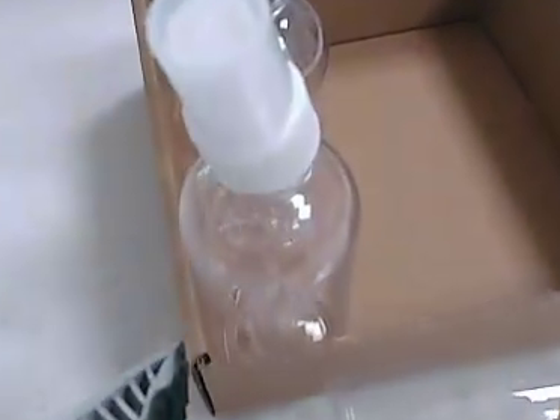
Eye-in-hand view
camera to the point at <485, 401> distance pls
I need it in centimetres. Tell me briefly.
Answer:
Roughly 20.8 cm.
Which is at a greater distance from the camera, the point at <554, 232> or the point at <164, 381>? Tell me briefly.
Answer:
The point at <554, 232> is farther.
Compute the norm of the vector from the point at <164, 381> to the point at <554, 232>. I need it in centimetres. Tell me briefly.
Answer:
Straight line: 16.9 cm.
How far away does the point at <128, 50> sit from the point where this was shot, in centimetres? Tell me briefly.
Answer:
28.7 cm.
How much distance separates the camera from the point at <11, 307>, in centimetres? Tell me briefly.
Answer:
It's about 22.7 cm away.
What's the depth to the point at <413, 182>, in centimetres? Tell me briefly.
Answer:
I'd estimate 24.7 cm.
